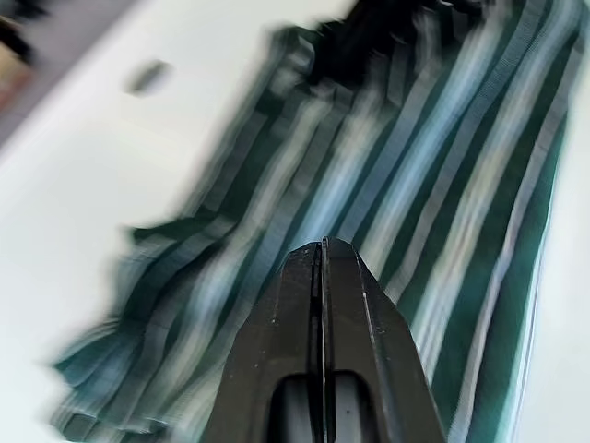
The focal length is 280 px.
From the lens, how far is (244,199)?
22.8cm

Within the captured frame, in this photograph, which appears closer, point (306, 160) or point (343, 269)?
point (343, 269)

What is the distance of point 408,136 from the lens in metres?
0.199

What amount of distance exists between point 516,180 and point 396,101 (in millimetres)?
99

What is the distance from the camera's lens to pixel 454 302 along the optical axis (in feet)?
0.499

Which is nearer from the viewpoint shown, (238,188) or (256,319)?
(256,319)

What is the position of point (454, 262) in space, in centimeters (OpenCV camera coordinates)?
(8.6, 1.4, 16.0)

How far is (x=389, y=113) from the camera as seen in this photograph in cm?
21.0

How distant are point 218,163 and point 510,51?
24.1 centimetres

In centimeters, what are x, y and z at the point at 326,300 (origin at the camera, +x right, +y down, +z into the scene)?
(0.5, 1.4, 6.3)

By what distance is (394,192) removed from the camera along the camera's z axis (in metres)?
0.187

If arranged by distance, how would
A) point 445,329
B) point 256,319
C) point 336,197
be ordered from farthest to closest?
point 336,197
point 445,329
point 256,319

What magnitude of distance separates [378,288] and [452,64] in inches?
8.77

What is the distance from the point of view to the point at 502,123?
19.0 centimetres

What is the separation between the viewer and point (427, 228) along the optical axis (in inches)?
6.76

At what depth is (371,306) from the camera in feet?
0.202

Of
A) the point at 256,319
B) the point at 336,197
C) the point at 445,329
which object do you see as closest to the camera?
the point at 256,319

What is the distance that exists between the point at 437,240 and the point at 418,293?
0.036 m

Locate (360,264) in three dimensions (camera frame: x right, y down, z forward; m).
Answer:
(0.015, 0.007, 0.073)

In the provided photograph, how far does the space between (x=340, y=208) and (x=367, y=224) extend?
0.074 feet

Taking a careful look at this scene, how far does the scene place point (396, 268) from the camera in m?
0.165

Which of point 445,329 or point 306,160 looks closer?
point 445,329
